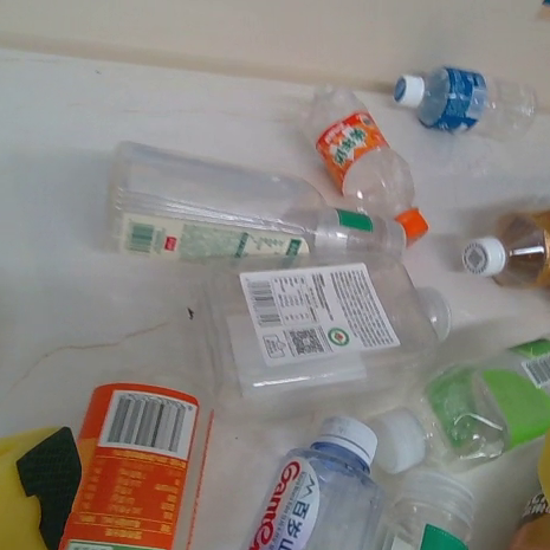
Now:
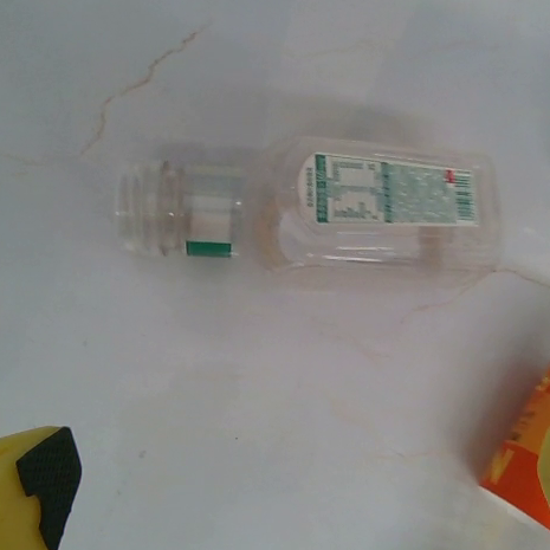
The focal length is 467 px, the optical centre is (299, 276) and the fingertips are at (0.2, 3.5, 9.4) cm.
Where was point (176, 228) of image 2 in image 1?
out of view
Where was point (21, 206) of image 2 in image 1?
out of view
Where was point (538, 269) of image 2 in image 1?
[94, 333]
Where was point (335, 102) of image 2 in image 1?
out of view
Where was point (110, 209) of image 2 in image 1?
out of view
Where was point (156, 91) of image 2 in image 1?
out of view
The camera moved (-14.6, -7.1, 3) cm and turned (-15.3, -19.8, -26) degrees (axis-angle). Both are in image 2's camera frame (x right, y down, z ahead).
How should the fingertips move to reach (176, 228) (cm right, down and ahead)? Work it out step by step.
In image 1: out of view, so can't triangulate
Depth ≈ 18.7 cm
Right of the camera = (x - centre x) * depth / focal length = (176 - 299) * 18.7 / 467 = -4.9 cm
Down from the camera = (y - centre y) * depth / focal length = (228 - 276) * 18.7 / 467 = -1.9 cm
From the fingertips = (right, down, depth) - fingertips = (-4.9, -1.9, 18.7) - (0.2, 3.5, 9.4) = (-5.1, -5.4, 9.3) cm
Would the fingertips close on that exact spot? no
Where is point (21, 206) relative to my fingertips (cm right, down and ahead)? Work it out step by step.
In image 1: out of view, so can't triangulate
Depth ≈ 21.6 cm
Right of the camera ≈ -13.0 cm
Down from the camera ≈ -3.3 cm
From the fingertips = (right, down, depth) - fingertips = (-13.0, -3.3, 21.6) - (0.2, 3.5, 9.4) = (-13.2, -6.8, 12.2) cm
Would the fingertips close on that exact spot? no
